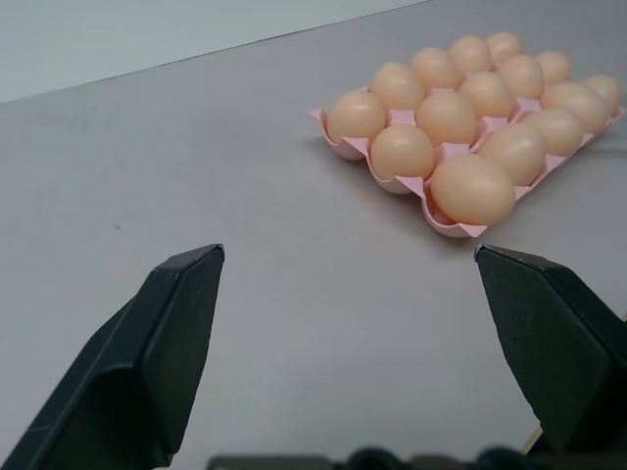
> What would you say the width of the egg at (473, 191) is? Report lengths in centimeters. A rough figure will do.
4 cm
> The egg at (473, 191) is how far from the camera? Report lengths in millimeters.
207 mm
